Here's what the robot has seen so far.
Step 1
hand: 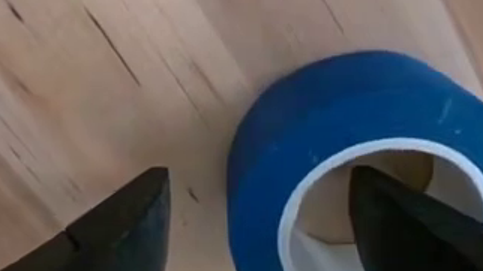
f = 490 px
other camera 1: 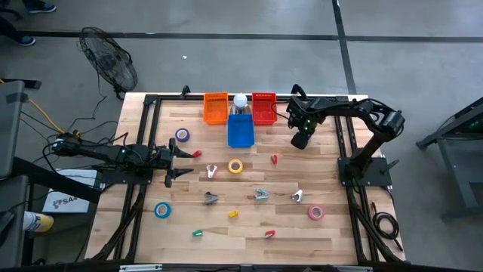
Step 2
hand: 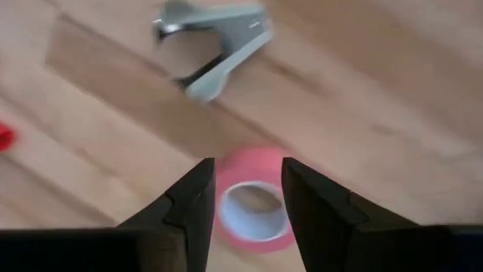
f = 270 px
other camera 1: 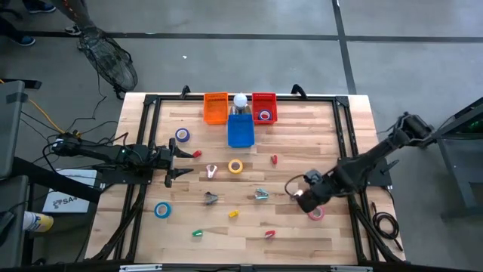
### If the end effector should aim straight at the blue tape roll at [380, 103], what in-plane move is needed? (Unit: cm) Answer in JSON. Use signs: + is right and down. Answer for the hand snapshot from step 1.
{"right_cm": 1.7, "down_cm": -2.7}

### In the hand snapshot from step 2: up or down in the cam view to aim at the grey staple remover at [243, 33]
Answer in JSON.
{"estimate": "up"}

